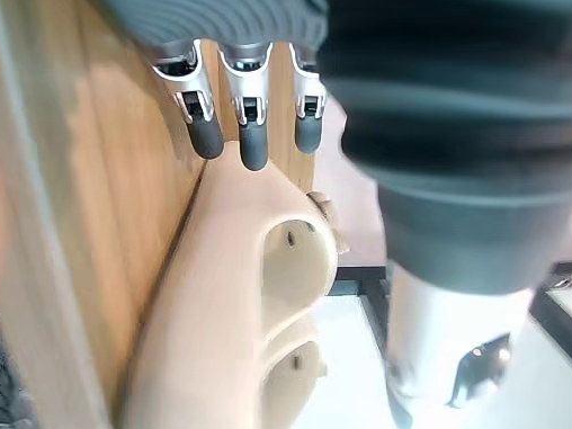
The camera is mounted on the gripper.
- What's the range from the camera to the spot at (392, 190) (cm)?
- Approx. 6.4 cm.
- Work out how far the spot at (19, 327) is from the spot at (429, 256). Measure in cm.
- Approx. 7.8 cm.
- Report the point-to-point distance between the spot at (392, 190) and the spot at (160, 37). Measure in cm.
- Approx. 6.7 cm.
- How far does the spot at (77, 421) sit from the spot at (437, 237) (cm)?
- Approx. 8.3 cm.
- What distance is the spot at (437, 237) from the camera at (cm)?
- Approx. 6.0 cm.
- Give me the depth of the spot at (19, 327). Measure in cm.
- Approx. 6.4 cm.
